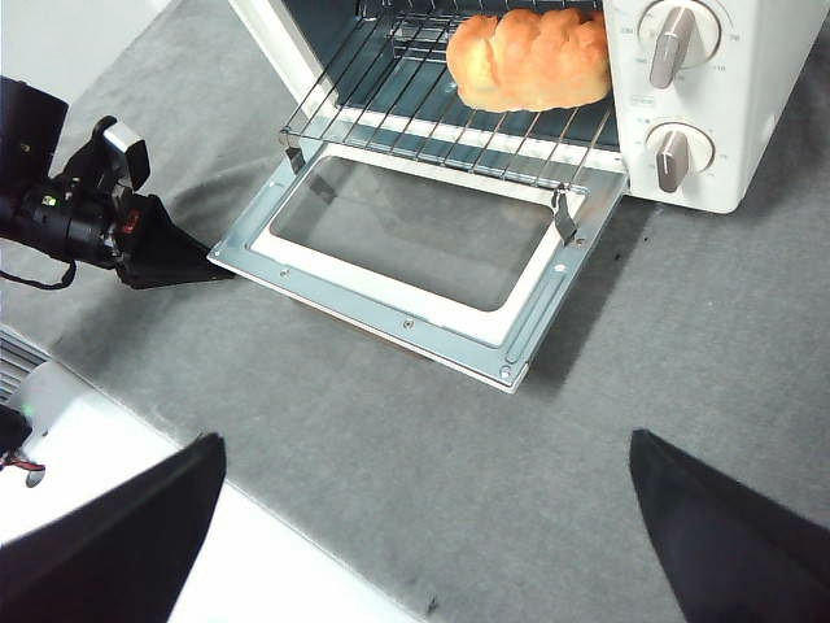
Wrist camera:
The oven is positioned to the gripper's right.
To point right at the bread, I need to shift 2 in to the right and 3 in up.
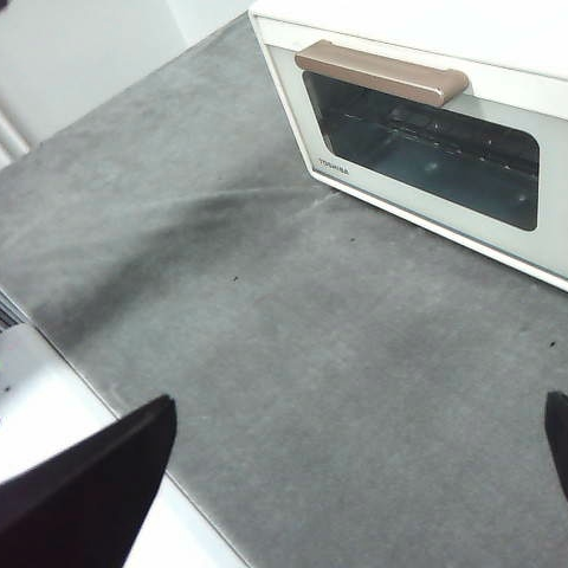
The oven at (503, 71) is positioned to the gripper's right.
